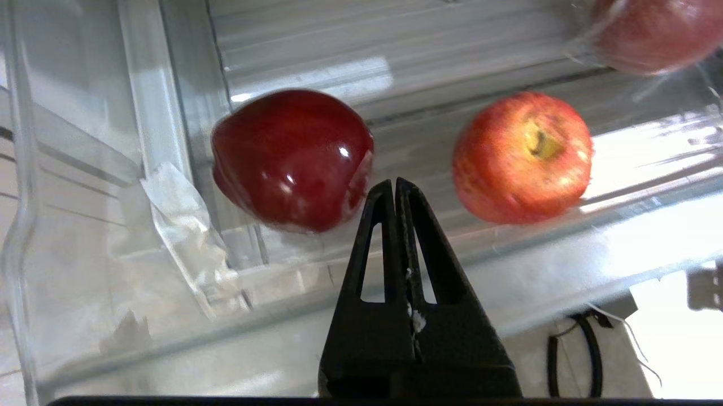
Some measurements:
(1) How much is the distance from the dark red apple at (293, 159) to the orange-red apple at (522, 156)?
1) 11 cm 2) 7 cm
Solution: 1) 11 cm
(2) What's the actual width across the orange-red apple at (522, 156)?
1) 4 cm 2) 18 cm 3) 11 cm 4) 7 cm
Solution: 4) 7 cm
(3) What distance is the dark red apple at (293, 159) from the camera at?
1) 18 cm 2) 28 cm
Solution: 1) 18 cm
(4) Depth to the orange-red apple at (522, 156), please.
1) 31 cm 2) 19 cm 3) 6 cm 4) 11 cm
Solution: 2) 19 cm
